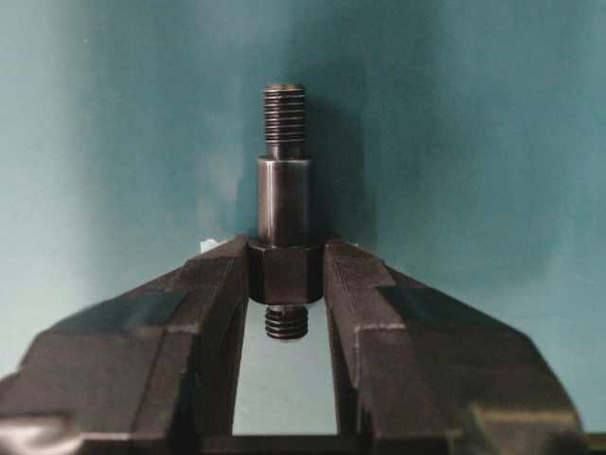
The z-distance from the camera to the shaft @ (285,213) is 15.4 centimetres.
The z-distance from the camera to the spot at pixel (465,155) is 15.6 centimetres.
When the spot at pixel (601,338) and the spot at pixel (234,140) are compared by camera distance, the farther is the spot at pixel (601,338).
The spot at pixel (333,106) appears at a camera distance of 15.0 centimetres.
The camera is separated from the spot at pixel (302,35) by 14.4 centimetres.
The vector from the shaft @ (285,213) to the spot at pixel (157,40) has a length of 5.1 centimetres.
